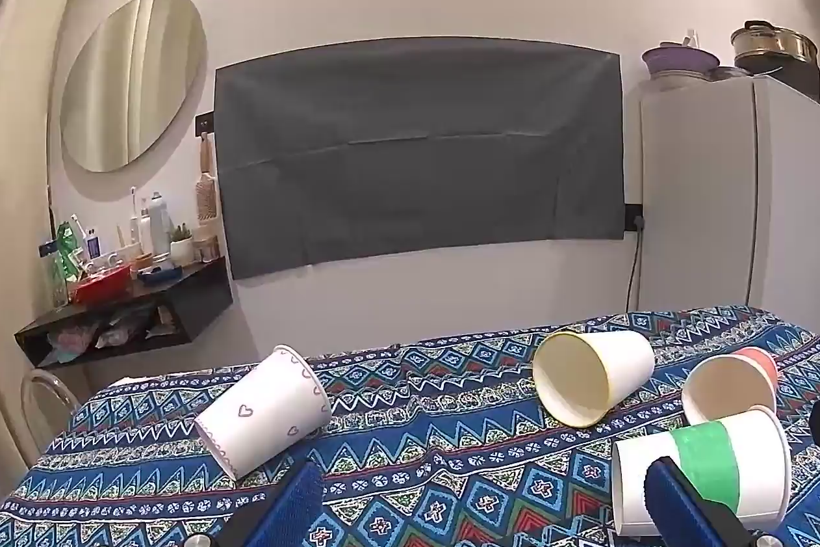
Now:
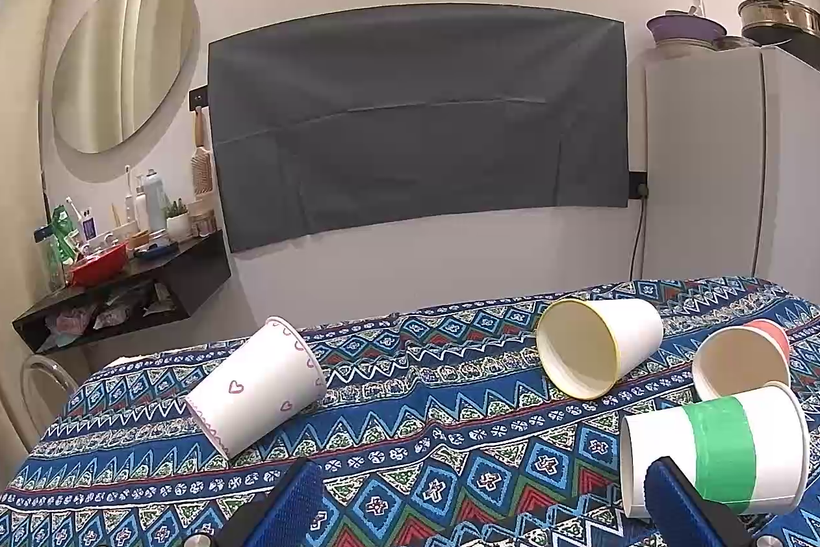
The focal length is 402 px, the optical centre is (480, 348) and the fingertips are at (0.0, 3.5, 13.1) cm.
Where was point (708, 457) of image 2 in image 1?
[693, 477]
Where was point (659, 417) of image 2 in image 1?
[648, 441]
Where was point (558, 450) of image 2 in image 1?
[553, 475]
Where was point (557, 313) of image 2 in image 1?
[552, 346]
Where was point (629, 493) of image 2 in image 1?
[620, 513]
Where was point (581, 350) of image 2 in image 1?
[575, 380]
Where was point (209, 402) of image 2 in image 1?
[219, 425]
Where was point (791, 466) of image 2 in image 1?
[774, 484]
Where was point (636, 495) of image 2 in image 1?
[628, 512]
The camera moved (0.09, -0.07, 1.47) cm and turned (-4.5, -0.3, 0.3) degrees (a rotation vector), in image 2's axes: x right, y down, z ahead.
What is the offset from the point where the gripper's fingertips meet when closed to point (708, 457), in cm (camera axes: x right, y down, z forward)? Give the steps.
Same point in image 1: (693, 477)
Lens distortion: too large to triangulate
Depth: about 15.3 cm
Right of the camera: about 10.1 cm
Down from the camera: about 4.9 cm
Offset = (right, down, depth) - fingertips = (10.1, 4.9, 15.3) - (0.0, 3.5, 13.1) = (10.1, 1.4, 2.2) cm
Between the fingers? no
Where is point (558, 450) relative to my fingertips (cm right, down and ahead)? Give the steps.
Same point in image 1: (553, 475)
Lens distortion: small
With the camera's turn undone = (553, 475) rotated by (4.5, 0.3, -0.3) degrees = (554, 441)
Parallax in y = 441 - 450 = -9 px, too small to triangulate
Depth: about 23.9 cm
Right of the camera: about 4.8 cm
Down from the camera: about 6.3 cm
Offset = (right, down, depth) - fingertips = (4.8, 6.3, 23.9) - (0.0, 3.5, 13.1) = (4.8, 2.8, 10.8) cm
Between the fingers? no
